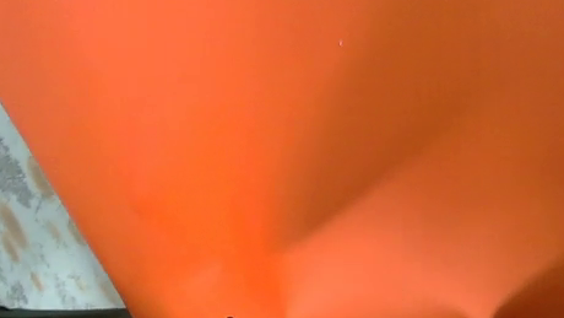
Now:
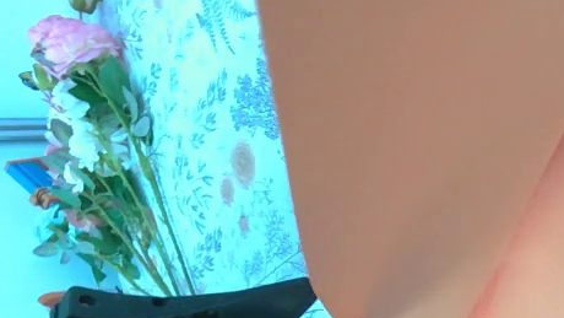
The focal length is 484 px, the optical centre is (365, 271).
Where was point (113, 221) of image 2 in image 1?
out of view
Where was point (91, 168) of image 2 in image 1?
out of view
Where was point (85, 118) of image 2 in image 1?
out of view
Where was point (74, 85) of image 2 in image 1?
out of view
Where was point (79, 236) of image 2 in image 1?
out of view
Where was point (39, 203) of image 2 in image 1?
out of view
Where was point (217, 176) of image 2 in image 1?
out of view
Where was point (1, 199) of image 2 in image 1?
out of view
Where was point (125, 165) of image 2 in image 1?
out of view
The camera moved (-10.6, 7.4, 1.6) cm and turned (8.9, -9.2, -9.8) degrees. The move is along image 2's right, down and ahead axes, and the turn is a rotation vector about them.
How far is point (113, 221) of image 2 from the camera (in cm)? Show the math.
Same point in image 1: out of view, so can't triangulate
Depth by eye ≈ 64.5 cm
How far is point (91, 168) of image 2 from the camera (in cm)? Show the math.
Same point in image 1: out of view, so can't triangulate
Depth by eye ≈ 59.7 cm
